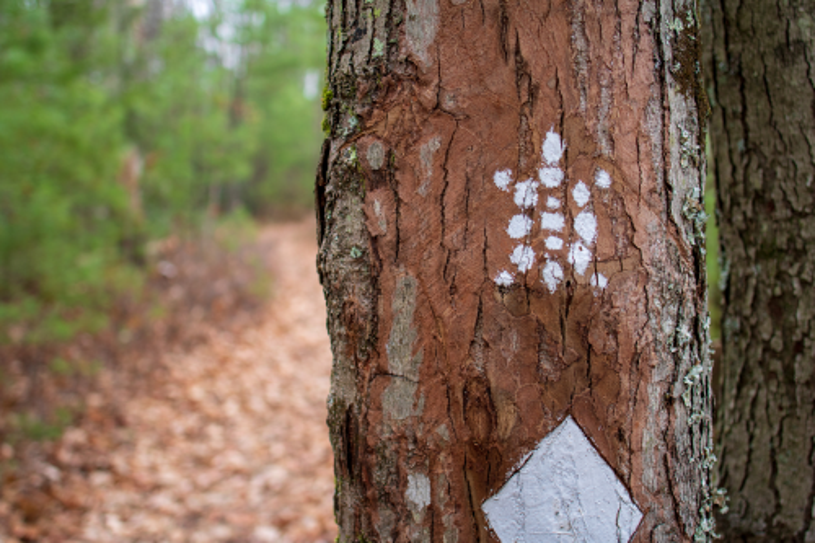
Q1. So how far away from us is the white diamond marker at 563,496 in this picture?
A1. The camera is 46.8 centimeters from the white diamond marker at 563,496.

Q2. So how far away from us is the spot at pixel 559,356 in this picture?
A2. The camera is 47.0 centimeters from the spot at pixel 559,356.

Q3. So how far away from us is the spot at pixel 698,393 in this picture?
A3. The camera is 50.9 centimeters from the spot at pixel 698,393.

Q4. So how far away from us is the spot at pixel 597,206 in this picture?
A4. The camera is 46.5 centimeters from the spot at pixel 597,206.

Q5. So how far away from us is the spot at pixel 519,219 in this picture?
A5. The camera is 46.6 centimeters from the spot at pixel 519,219.

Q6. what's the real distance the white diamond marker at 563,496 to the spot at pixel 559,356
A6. Close to 10.2 centimeters.

